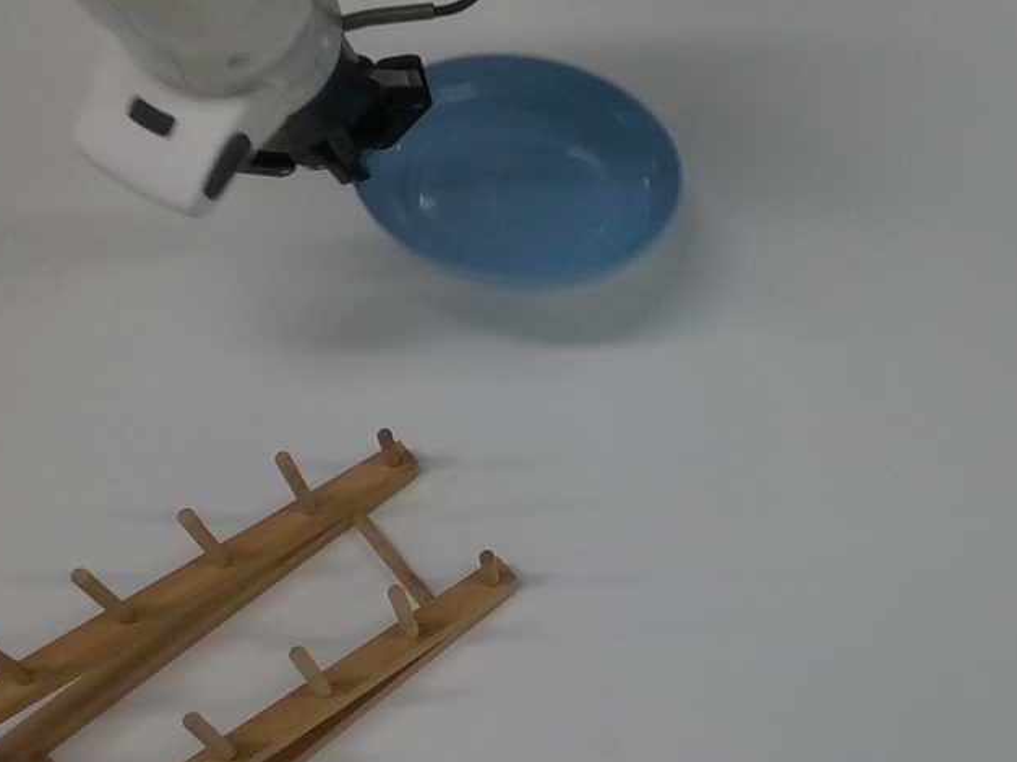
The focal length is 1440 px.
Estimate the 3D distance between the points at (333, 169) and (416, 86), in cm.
9.0
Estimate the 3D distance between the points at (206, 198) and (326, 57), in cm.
8.2
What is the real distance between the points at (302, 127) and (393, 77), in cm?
7.8
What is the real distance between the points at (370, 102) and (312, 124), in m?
0.06
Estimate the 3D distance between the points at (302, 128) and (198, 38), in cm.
12.5
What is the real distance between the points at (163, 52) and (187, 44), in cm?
2.6
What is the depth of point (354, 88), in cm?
70.3
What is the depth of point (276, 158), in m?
0.78
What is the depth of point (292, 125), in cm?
67.8
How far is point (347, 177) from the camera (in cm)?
82.8
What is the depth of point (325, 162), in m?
0.79
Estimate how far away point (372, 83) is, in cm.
73.3
